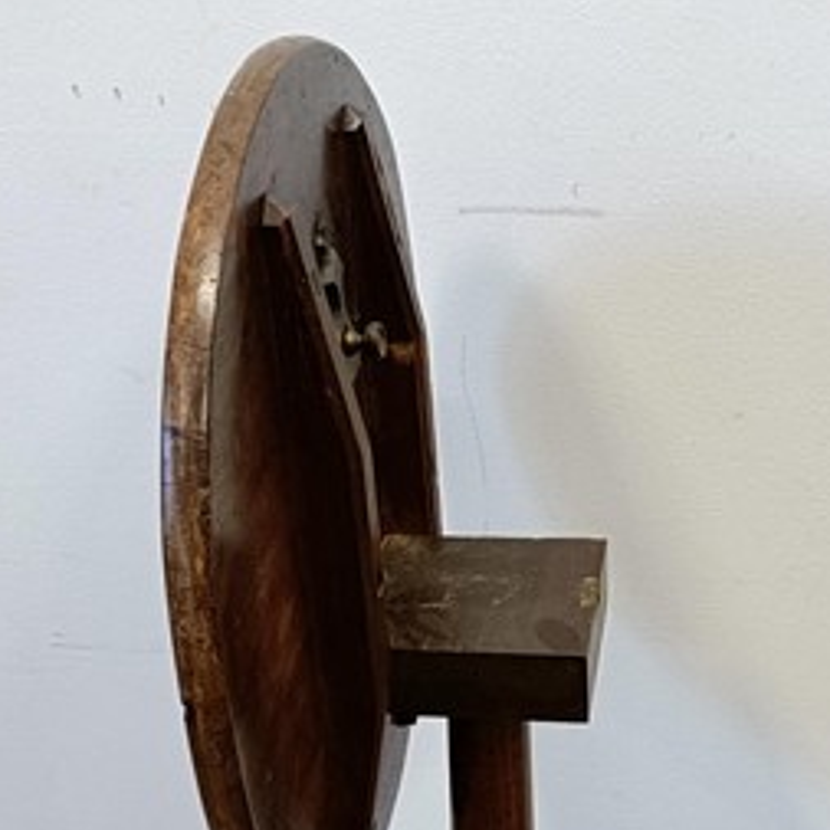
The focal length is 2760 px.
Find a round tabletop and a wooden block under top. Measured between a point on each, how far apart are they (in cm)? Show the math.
Round tabletop: at (293, 474), depth ≈ 185.7 cm
Wooden block under top: at (493, 624), depth ≈ 199.1 cm
Offset in the image plane ≈ 16.6 cm
Depth offset = 199.1 - 185.7 = 13.4 cm
Distance = sqrt(offset in the image plane^2 + depth offset^2) = sqrt(16.6^2 + 13.4^2) = 21.3 cm
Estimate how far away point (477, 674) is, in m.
1.97
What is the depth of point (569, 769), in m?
2.53
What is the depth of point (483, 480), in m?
2.35
